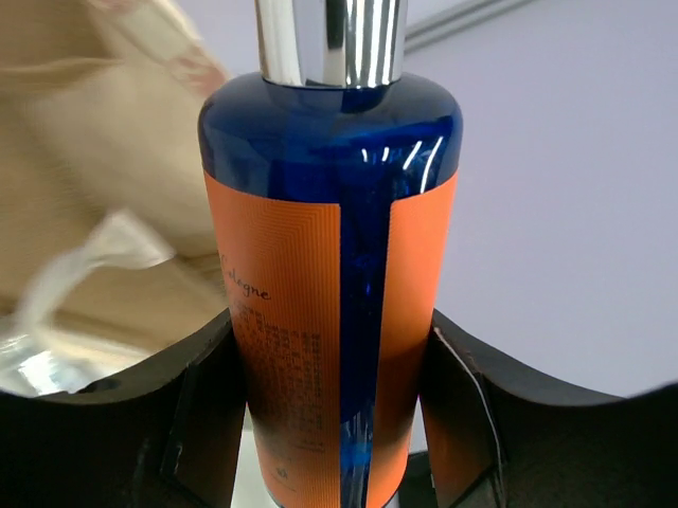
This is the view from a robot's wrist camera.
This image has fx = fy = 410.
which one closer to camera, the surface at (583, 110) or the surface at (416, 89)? the surface at (416, 89)
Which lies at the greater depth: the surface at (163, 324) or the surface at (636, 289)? the surface at (636, 289)
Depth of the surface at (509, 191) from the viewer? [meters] about 0.656 m
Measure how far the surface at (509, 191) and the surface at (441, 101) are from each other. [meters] about 0.629 m
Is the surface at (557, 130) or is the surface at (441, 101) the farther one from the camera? the surface at (557, 130)
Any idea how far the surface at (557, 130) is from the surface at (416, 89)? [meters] about 0.634 m
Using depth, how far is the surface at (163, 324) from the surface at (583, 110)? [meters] about 0.640 m
